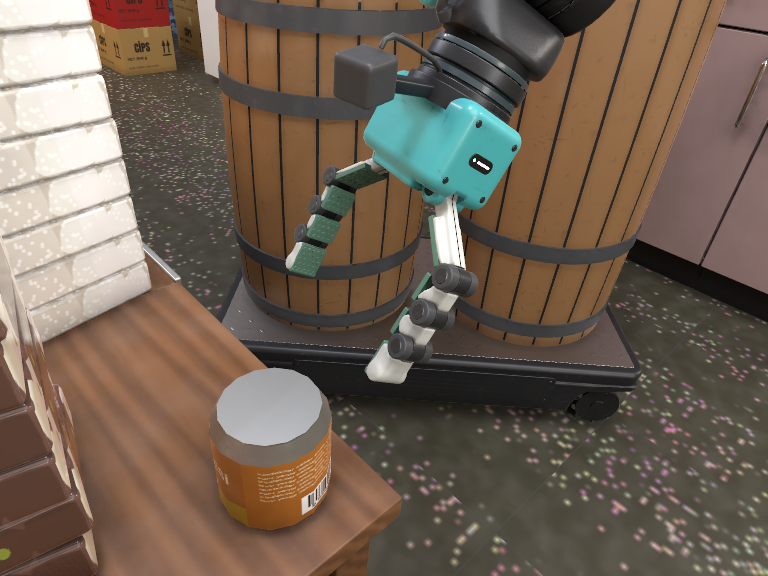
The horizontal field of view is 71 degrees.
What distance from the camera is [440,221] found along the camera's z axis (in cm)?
30.3

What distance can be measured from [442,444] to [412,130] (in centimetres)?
83.6

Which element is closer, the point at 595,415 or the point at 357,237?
the point at 357,237

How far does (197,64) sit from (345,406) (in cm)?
294.5

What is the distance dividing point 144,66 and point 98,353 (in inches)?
118.98

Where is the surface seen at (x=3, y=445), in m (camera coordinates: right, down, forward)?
(-0.193, 0.080, 0.272)

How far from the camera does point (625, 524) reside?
0.926m

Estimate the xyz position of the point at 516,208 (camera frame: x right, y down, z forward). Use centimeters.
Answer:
(22.2, -13.3, 89.8)

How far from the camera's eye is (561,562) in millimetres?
862

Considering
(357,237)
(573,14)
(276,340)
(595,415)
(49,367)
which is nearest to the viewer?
(573,14)

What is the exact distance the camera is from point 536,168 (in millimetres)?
849

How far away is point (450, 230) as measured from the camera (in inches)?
11.83

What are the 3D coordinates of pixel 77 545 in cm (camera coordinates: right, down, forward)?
(-19.1, 16.1, 33.4)

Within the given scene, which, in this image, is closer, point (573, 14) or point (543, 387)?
point (573, 14)

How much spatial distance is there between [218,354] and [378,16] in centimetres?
51.2

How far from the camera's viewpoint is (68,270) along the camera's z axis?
52.5 centimetres

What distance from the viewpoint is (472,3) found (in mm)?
281

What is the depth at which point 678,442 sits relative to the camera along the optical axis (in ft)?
3.559

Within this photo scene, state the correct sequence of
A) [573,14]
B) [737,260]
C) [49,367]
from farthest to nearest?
[737,260] > [49,367] > [573,14]

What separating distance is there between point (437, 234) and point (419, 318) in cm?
4.8

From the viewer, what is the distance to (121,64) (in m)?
2.974

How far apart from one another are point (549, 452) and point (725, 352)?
625 mm

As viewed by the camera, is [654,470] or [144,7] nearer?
[654,470]
